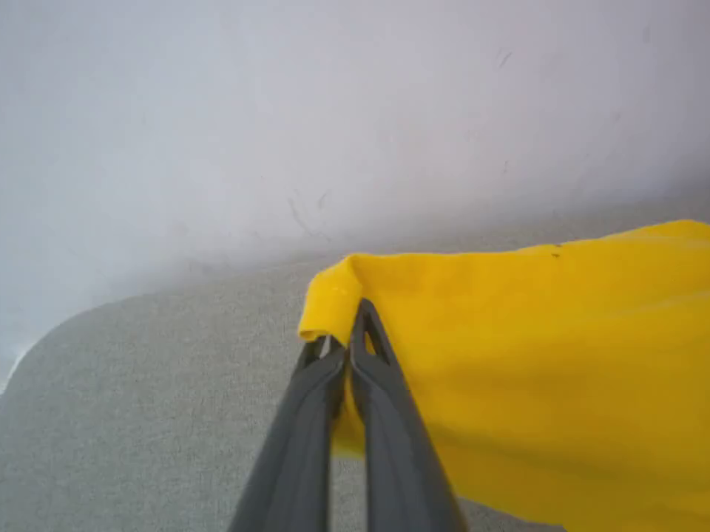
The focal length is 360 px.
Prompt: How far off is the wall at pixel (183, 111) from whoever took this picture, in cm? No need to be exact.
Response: About 35 centimetres.

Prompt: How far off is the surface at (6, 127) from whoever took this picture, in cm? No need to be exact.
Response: About 34 centimetres.

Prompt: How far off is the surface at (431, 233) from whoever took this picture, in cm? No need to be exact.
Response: About 50 centimetres.

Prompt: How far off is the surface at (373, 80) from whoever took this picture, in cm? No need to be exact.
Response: About 34 centimetres.

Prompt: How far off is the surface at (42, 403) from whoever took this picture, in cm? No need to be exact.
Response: About 31 centimetres.

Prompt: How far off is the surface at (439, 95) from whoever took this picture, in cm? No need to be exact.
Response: About 35 centimetres.

